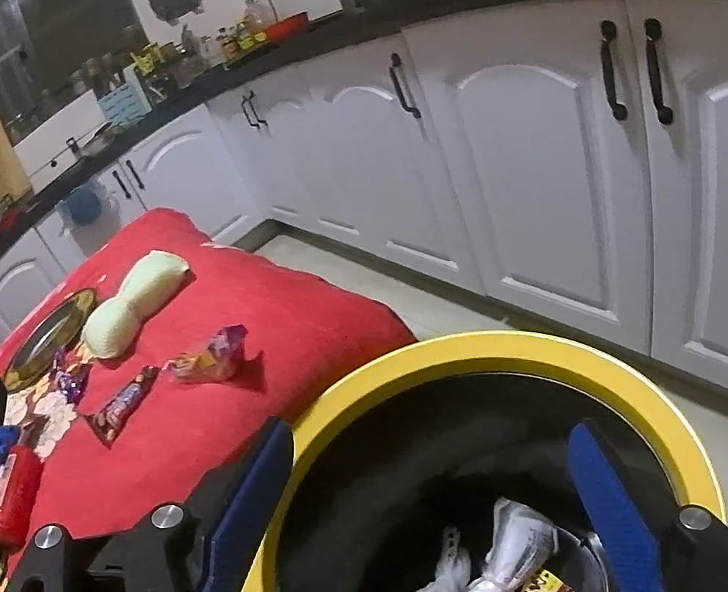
**What's the camera's distance to the spot at (x=327, y=231), in meters? Answer in JSON.**
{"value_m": 1.482}

**What's the camera's distance to the spot at (x=666, y=304), in meters? Answer in JSON.**
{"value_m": 0.573}

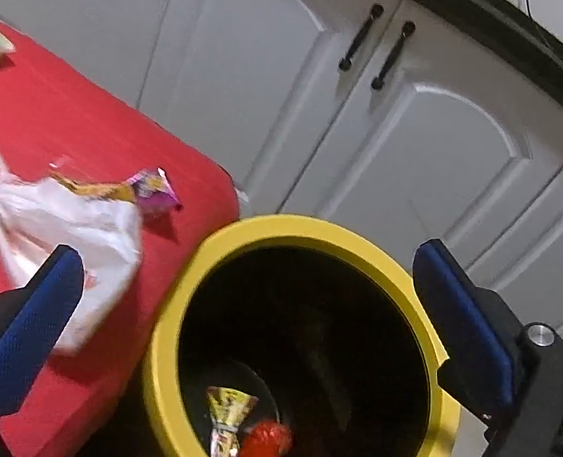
**What's the camera's distance to the spot at (x=560, y=51), in meters? Answer in JSON.**
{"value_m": 0.860}

**What's the camera's distance to the spot at (x=389, y=153), in meters? Answer in JSON.**
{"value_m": 0.696}

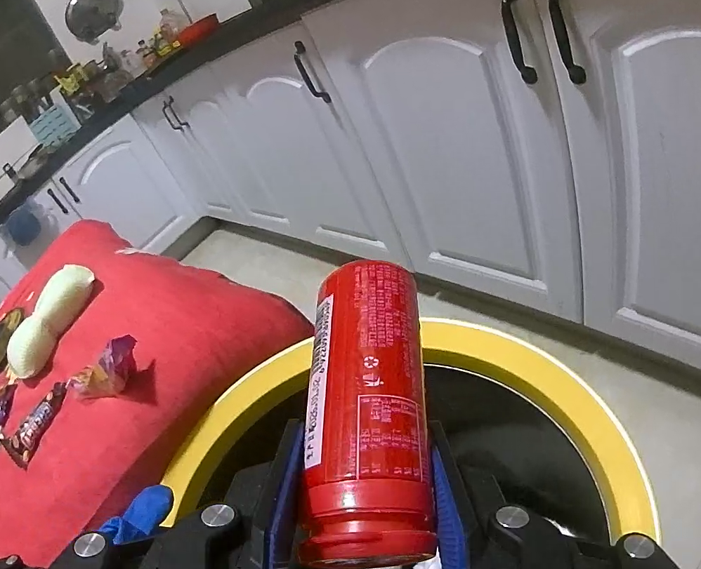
**What's the camera's distance to the spot at (x=571, y=8), in meters? Answer in JSON.**
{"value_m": 0.335}

**What's the camera's distance to the spot at (x=46, y=199), in meters? Answer in JSON.**
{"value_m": 1.356}

